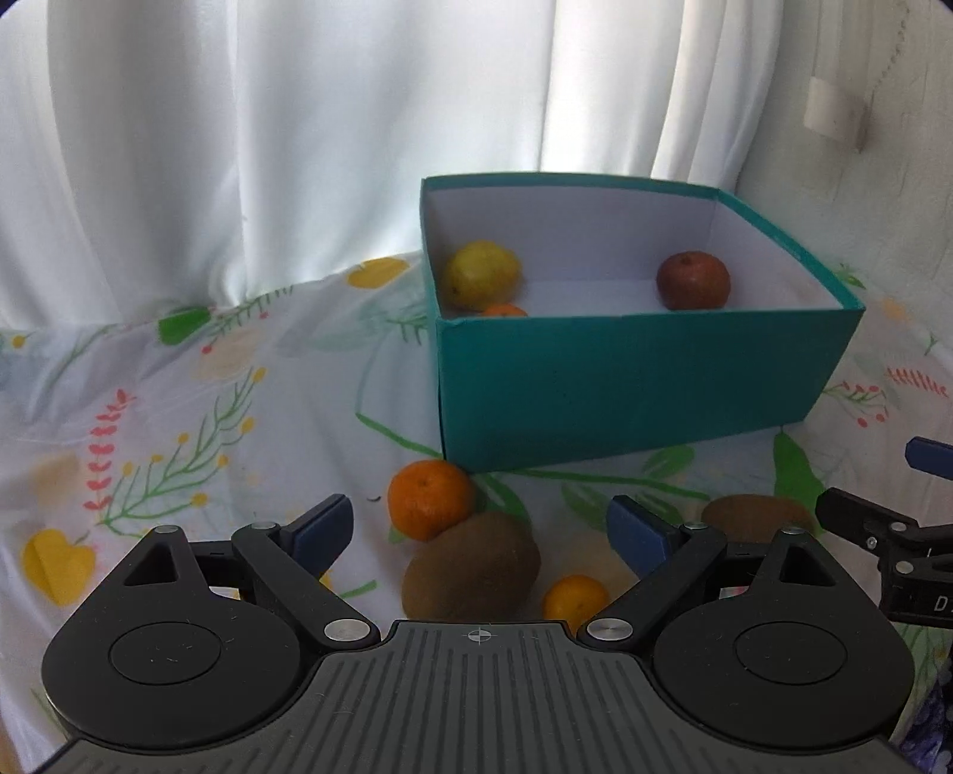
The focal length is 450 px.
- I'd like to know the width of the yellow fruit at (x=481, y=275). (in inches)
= 2.3
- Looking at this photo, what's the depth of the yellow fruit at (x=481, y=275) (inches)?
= 13.1
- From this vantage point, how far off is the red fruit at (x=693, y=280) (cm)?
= 33.6
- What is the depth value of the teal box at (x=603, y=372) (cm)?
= 20.6
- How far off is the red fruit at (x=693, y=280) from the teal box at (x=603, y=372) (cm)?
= 19.8
